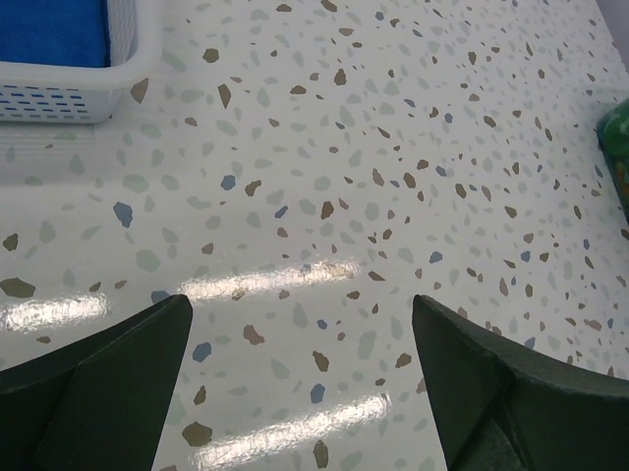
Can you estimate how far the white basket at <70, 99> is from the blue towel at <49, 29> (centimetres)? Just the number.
9.8
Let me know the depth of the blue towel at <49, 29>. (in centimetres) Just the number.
29.8
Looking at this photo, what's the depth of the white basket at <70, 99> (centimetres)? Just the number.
25.1
